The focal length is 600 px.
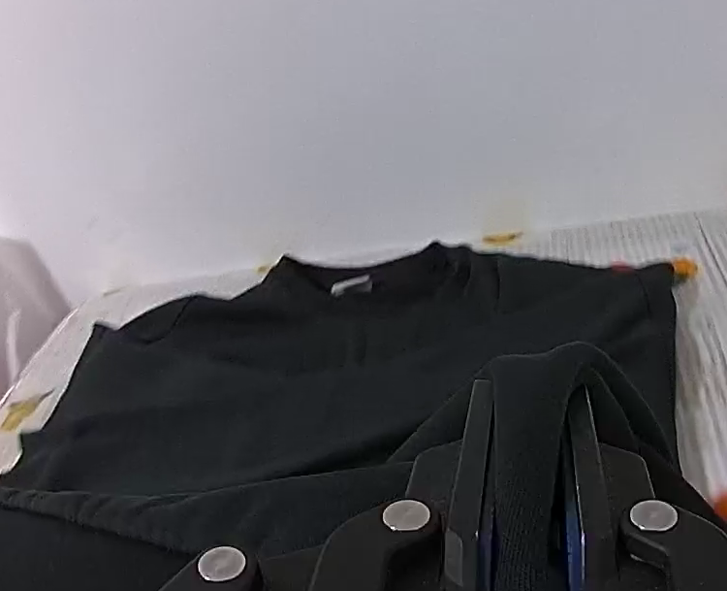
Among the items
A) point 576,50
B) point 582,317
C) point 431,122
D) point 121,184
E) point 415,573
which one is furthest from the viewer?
point 121,184

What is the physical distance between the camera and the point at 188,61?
1.858ft

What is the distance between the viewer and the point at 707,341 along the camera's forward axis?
35.9 centimetres

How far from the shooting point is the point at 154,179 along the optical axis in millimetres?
654

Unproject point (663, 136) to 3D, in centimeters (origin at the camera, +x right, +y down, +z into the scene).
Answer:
(26.7, -14.3, 47.6)

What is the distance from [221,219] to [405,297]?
0.874ft

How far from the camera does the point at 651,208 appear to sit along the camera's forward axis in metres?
0.514

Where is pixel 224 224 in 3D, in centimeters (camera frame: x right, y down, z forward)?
(-15.9, -7.6, 66.1)

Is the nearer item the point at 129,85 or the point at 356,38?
the point at 356,38

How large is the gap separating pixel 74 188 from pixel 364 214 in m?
0.394

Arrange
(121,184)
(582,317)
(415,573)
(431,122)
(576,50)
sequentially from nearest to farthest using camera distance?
(415,573) < (582,317) < (576,50) < (431,122) < (121,184)

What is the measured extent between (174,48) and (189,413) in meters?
0.360

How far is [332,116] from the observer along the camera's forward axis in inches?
22.02

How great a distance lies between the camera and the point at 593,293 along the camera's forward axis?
0.409 metres

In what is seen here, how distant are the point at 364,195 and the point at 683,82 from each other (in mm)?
325

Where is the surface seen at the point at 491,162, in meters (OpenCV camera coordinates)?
(0.118, -0.124, 0.539)

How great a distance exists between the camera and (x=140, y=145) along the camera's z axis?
637mm

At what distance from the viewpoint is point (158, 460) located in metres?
0.418

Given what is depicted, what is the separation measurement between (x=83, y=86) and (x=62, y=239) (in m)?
0.226

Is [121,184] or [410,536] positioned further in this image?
[121,184]

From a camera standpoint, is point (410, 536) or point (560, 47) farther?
point (560, 47)

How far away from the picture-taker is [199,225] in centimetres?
67.3

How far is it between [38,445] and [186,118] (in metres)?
0.359
